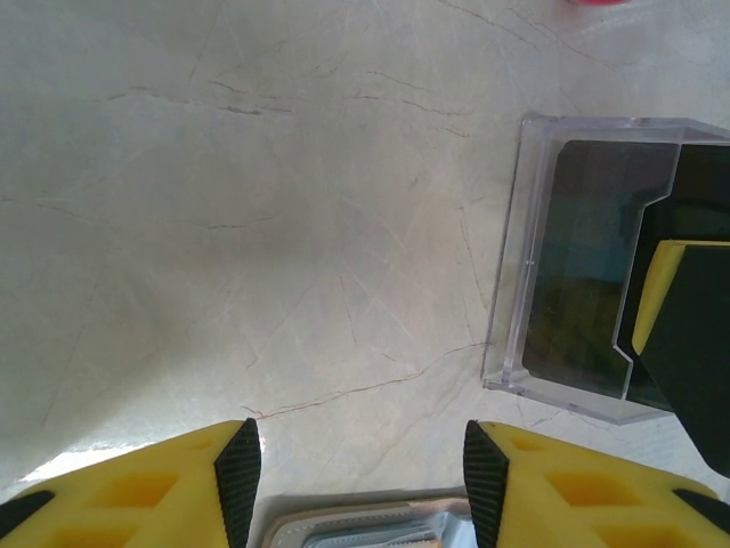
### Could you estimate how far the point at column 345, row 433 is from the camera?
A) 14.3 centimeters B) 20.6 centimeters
A

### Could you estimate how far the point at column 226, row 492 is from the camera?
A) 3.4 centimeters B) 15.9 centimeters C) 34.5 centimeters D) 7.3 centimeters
D

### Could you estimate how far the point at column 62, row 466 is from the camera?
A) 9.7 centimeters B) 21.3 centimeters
A

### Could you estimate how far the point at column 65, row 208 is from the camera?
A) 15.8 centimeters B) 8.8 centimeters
B

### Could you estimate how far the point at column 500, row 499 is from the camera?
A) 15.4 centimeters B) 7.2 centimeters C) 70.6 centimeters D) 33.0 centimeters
B

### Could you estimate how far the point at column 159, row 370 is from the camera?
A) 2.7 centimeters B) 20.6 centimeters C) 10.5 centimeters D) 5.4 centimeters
C

